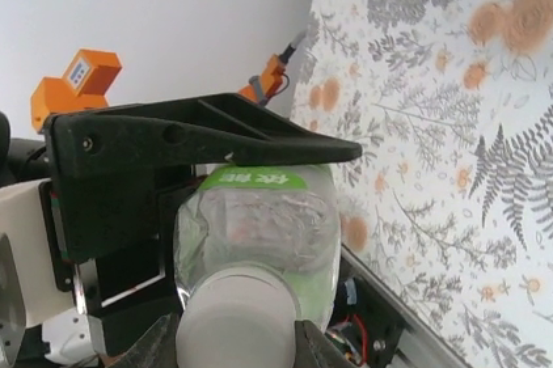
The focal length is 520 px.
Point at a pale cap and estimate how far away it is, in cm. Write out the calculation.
Position in the image: (236, 330)
Endpoints: (177, 332), (294, 336)
Apparent size = sqrt((294 - 177)^2 + (336 - 332)^2) = 117 px
Actual size: about 3.0 cm
Depth = focal length * actual size / apparent size = 520 * 3.0 / 117 = 13.3 cm
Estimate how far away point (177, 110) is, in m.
0.23
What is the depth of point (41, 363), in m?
0.52
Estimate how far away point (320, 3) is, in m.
0.65
